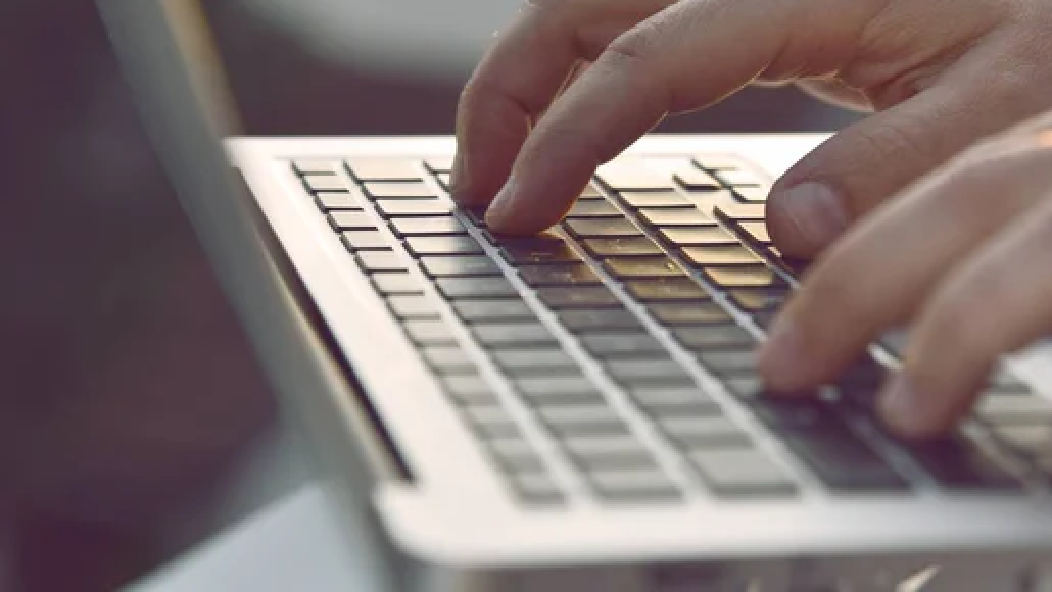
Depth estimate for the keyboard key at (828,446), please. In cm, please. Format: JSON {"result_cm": 44.4}
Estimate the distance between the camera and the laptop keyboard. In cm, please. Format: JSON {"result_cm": 49.2}
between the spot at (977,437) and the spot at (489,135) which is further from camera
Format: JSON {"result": "spot at (489,135)"}
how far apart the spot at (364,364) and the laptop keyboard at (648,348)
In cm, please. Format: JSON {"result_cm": 5.3}
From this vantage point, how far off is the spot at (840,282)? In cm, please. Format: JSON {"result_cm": 46.2}
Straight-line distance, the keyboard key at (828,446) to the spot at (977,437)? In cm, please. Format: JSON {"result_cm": 2.7}
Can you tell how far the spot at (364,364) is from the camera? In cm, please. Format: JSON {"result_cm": 48.2}
